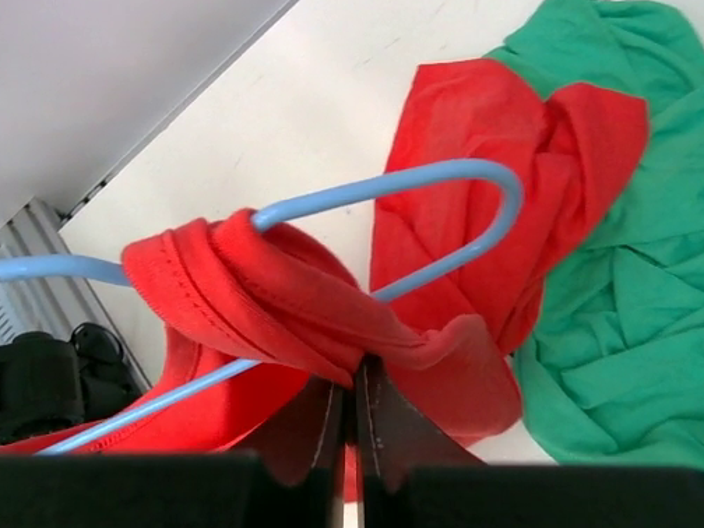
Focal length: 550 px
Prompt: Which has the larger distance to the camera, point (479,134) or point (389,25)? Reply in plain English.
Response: Point (389,25), by depth.

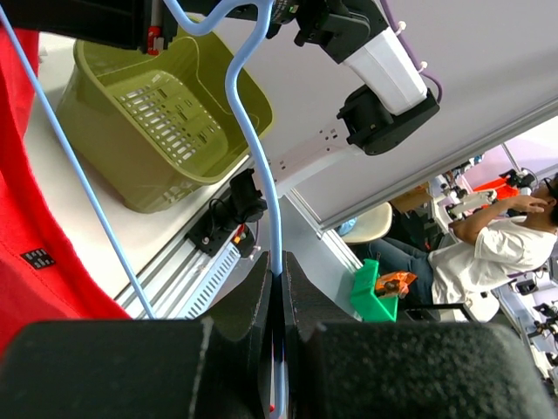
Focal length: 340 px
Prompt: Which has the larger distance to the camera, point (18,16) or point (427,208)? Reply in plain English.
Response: Point (427,208), by depth.

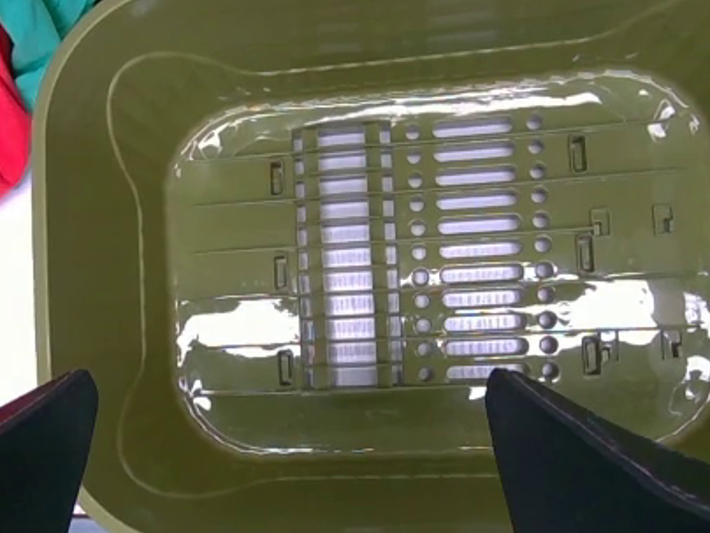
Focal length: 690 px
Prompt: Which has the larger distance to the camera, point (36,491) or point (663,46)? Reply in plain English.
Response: Point (663,46), by depth.

